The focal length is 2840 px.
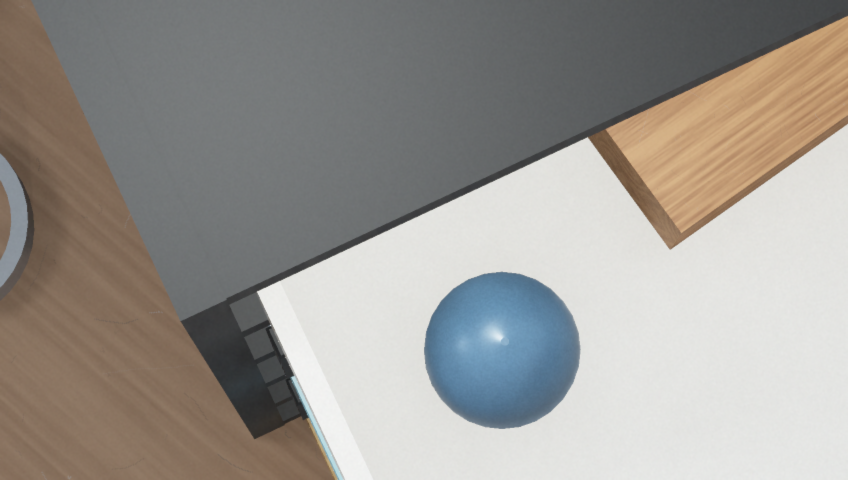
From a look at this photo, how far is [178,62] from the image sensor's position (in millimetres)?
892

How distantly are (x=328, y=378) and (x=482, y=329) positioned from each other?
7.3cm

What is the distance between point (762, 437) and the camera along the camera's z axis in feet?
3.157

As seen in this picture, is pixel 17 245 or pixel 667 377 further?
pixel 17 245

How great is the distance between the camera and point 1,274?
1322 millimetres

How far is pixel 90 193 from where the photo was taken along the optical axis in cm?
135.3

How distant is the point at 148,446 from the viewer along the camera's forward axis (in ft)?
4.380

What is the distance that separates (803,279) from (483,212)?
0.112 m

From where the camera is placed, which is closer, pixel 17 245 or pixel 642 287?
pixel 642 287

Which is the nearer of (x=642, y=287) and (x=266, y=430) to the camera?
(x=642, y=287)

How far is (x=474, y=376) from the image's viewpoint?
91.7 cm

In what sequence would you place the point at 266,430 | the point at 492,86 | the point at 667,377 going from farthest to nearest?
the point at 266,430, the point at 667,377, the point at 492,86

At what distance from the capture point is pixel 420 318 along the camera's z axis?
96.7 centimetres

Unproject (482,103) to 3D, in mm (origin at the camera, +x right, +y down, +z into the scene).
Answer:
(18, -43, 891)

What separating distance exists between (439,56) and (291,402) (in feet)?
1.493

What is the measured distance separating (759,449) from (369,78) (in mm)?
192

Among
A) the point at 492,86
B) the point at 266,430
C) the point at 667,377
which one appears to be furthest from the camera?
the point at 266,430

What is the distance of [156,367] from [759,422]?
447 mm

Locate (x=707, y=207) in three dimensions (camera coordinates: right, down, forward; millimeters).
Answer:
(93, -11, 934)

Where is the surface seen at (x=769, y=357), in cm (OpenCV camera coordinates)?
(11.8, 4.0, 96.6)

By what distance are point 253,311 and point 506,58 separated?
140 mm

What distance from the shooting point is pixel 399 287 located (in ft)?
3.178

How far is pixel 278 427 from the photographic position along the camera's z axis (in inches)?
52.52
